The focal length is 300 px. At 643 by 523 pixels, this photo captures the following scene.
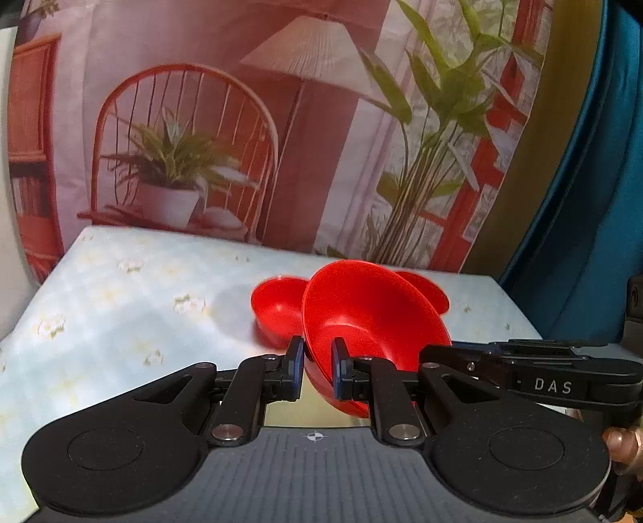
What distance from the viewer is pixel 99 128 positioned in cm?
42.8

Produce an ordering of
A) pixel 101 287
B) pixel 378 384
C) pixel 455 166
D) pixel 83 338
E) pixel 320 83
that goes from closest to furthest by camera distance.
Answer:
pixel 378 384 < pixel 83 338 < pixel 101 287 < pixel 320 83 < pixel 455 166

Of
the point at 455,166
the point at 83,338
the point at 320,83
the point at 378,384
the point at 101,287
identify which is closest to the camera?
the point at 378,384

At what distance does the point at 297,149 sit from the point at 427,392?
0.51 metres

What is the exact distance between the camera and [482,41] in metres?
0.38

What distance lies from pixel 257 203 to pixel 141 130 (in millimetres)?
280

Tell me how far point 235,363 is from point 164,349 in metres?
0.09

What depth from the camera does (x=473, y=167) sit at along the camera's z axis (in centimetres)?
54.7

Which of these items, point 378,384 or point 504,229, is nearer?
point 378,384

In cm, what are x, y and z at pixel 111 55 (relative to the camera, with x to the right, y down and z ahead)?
(-37.6, -39.5, 34.7)

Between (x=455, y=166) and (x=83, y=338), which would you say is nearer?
(x=83, y=338)

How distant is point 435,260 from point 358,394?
2.082 feet

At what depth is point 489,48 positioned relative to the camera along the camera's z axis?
0.39 meters

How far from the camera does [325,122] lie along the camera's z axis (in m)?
0.49

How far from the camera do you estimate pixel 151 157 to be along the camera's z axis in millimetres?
487

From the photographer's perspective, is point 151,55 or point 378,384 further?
point 151,55

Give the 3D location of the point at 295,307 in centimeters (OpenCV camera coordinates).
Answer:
(-2.5, 5.3, 40.3)

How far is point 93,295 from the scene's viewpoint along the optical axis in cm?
32.8

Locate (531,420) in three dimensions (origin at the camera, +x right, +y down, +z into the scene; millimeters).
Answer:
(53, 37, 51)

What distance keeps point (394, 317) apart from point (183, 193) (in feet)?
1.62

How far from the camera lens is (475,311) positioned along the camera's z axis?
0.54 meters

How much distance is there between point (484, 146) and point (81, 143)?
33.23 inches

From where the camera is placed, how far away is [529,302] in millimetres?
611
